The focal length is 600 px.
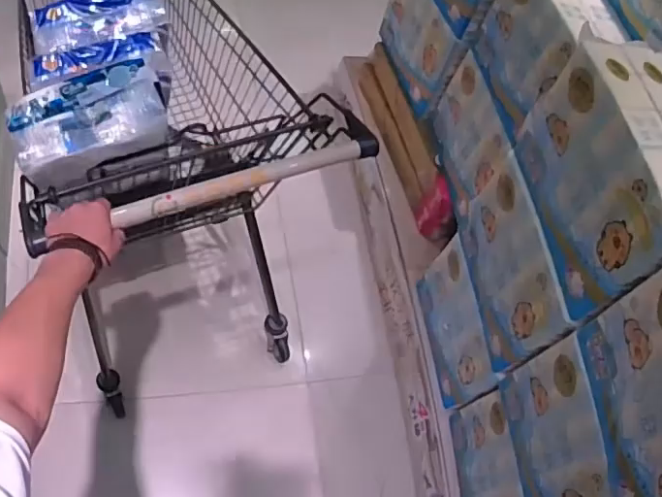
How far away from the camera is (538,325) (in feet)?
3.503

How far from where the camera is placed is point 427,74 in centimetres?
154.3

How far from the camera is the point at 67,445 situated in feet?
4.600

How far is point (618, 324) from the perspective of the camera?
852 millimetres

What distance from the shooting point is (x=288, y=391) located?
64.38 inches

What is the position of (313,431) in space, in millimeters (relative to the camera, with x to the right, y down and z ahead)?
(-36, 498, 1593)

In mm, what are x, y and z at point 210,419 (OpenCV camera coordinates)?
(-317, 464, 1557)

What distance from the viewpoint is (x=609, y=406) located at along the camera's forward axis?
2.856 ft

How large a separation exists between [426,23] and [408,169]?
1.383ft

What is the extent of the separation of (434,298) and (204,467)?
742 millimetres

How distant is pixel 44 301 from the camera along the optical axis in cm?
50.1

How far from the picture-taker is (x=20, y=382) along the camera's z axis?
40.8 centimetres

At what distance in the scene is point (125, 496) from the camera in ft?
4.592

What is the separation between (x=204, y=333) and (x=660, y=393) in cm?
123.0

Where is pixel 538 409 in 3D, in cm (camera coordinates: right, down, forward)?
(41.4, 29.9, 108.1)
